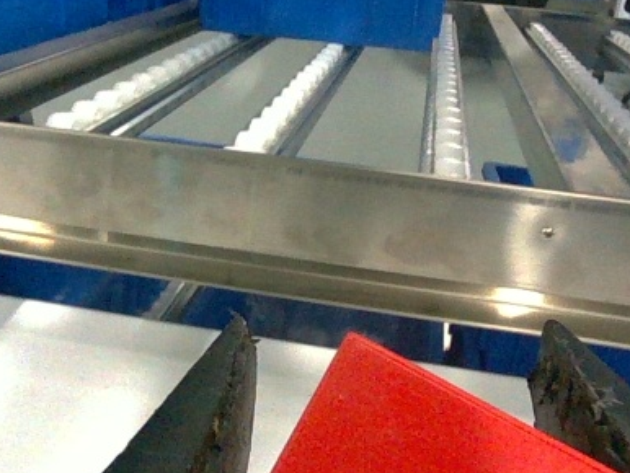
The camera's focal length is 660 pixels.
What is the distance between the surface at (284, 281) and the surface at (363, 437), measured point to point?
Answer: 14.0in
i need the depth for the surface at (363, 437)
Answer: 2.9in
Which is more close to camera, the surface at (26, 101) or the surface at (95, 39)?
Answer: the surface at (26, 101)
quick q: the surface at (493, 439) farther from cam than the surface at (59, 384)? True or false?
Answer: false
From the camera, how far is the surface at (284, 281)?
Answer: 16.9in
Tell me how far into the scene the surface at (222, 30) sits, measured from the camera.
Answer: 34.5in
